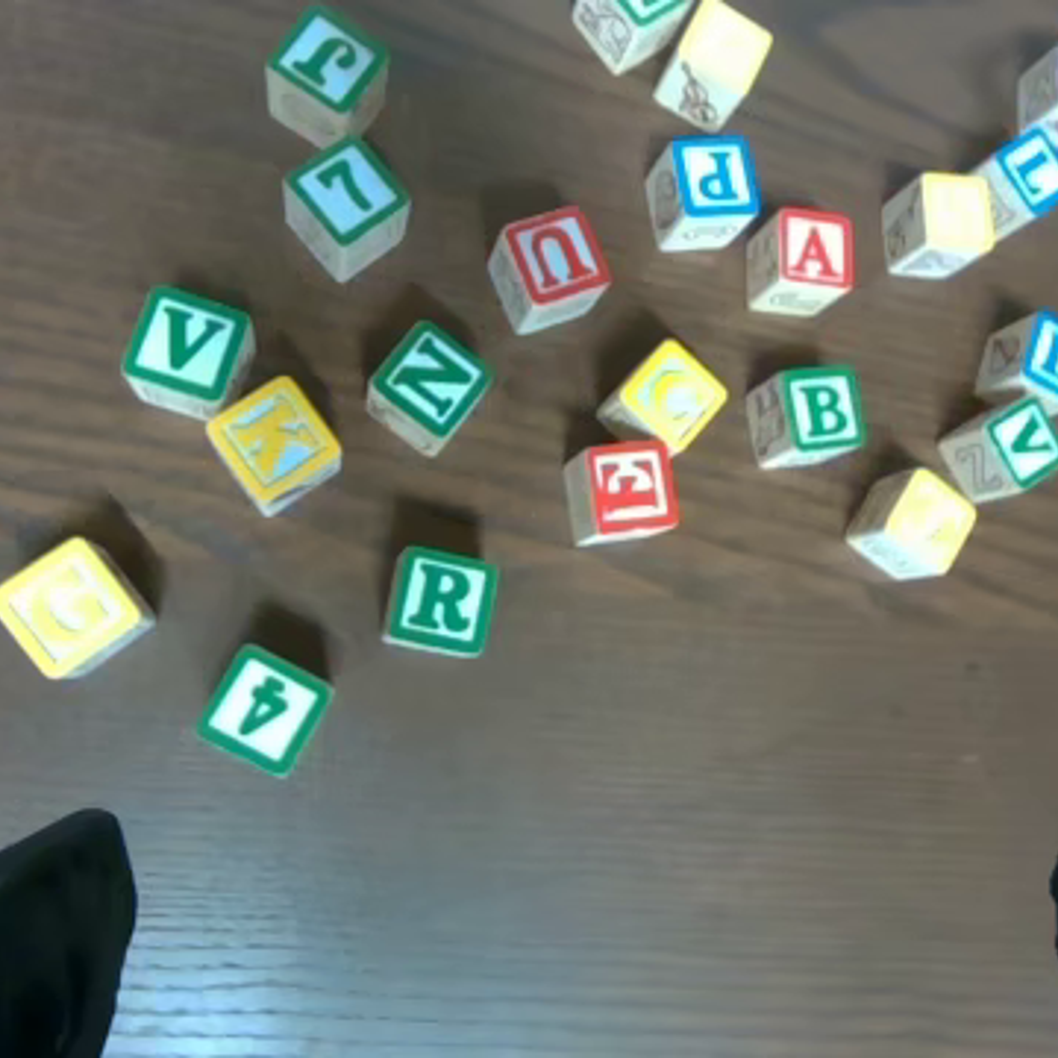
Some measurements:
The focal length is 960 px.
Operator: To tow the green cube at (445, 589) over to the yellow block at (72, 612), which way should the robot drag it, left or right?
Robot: left
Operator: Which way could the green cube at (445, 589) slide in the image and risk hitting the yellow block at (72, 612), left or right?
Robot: left
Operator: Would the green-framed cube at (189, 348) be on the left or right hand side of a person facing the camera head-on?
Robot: right
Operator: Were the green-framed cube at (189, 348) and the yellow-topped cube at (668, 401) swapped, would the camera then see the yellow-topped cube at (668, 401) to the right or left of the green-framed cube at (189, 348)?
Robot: left
